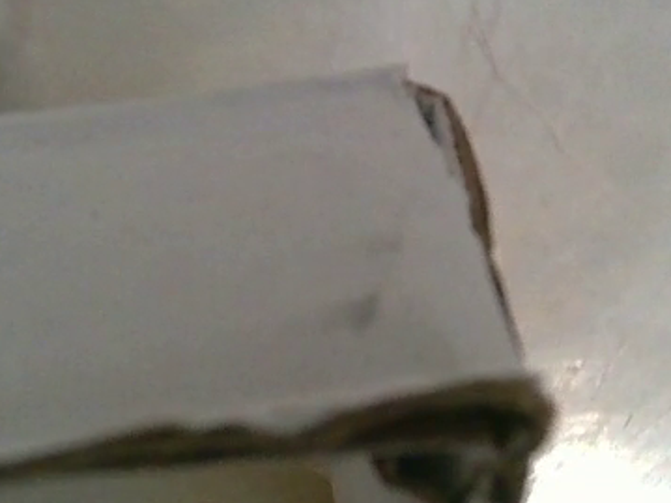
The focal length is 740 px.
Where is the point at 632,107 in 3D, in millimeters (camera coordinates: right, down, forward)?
(34, -16, 82)

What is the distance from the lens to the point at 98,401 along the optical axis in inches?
1.87

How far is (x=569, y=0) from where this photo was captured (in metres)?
0.07

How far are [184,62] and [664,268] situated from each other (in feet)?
0.24

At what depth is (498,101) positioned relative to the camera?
76 mm

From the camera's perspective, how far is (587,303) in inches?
3.98

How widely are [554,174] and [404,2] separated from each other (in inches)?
1.16

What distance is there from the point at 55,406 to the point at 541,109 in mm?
56

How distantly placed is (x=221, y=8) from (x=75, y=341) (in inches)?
1.16

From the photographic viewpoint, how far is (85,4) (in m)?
0.06

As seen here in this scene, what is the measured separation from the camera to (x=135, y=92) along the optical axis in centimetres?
6.3

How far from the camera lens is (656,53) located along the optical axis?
7.9 centimetres

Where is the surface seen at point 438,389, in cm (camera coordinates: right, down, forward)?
(0.7, 0.9, 4.8)

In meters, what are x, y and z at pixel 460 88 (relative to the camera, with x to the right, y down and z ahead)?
(0.013, -0.016, 0.073)

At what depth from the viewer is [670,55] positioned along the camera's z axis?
80 mm

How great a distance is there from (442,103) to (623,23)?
2.2 cm

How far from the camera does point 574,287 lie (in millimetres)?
98
